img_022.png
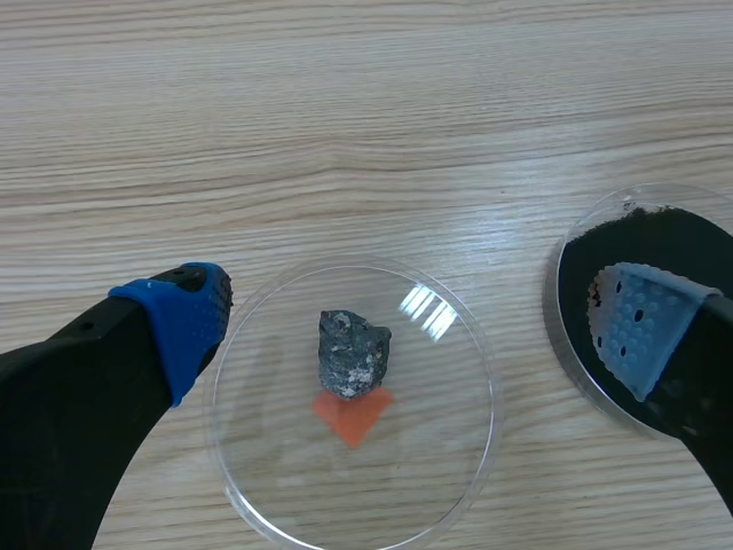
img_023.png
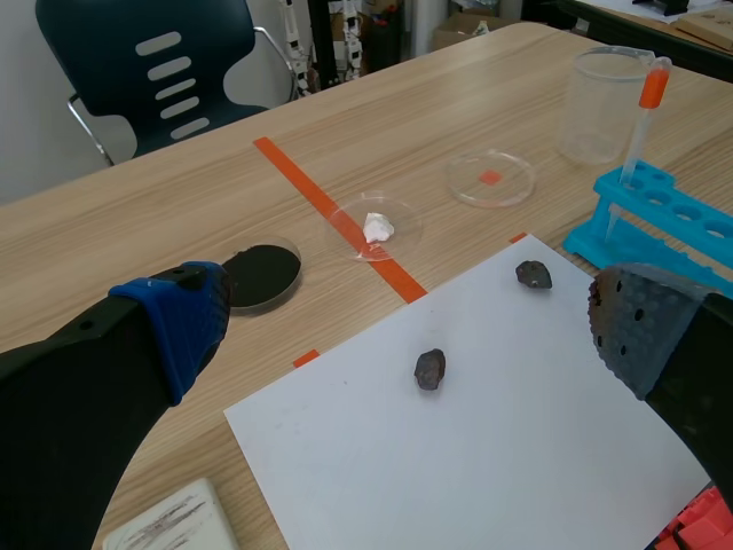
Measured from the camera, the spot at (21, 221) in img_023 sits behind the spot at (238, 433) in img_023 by 18 cm.
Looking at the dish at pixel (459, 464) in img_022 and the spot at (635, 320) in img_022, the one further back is the dish at pixel (459, 464) in img_022.
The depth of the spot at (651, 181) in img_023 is 34 cm.
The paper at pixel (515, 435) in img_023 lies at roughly 29 cm from the camera.
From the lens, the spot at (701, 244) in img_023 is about 30 cm away.
